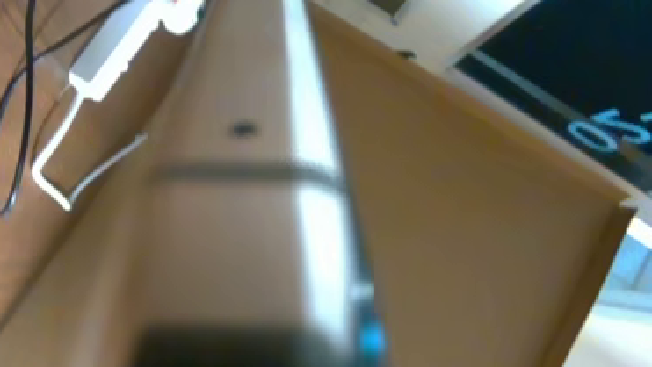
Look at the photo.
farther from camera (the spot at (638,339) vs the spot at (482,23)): the spot at (638,339)
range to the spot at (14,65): 40.4 cm
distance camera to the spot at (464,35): 89.1 cm
